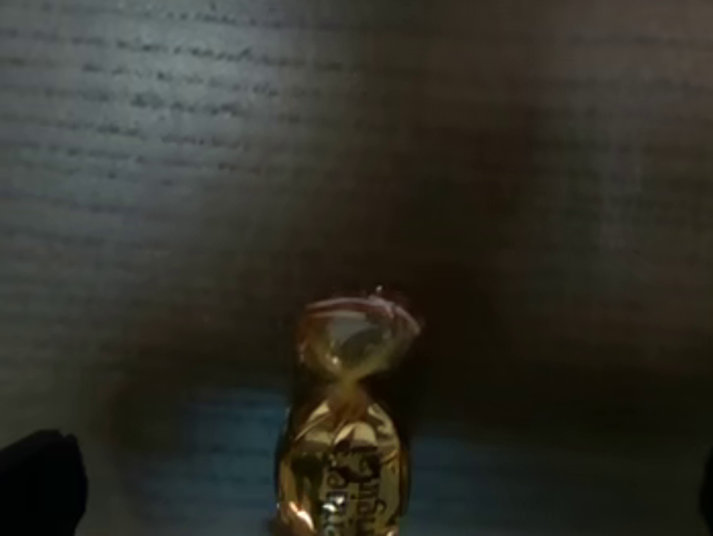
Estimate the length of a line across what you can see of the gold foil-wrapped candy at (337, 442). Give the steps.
Physical span ≈ 1.9 cm
Endpoints: (282, 439), (404, 447)
Span in the image = √((404 - 282)² + (447 - 439)²) = 122 px
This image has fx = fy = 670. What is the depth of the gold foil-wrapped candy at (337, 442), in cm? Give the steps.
Distance from the camera = focal length · physical span / span in the image = 670 · 1.9 / 122 = 10.4 cm
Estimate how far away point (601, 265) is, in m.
0.106
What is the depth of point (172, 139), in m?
0.102
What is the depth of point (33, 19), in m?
0.098
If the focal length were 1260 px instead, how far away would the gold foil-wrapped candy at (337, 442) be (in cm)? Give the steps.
Distance from the camera = focal length · physical span / span in the image = 1260 · 1.9 / 122 = 19.6 cm
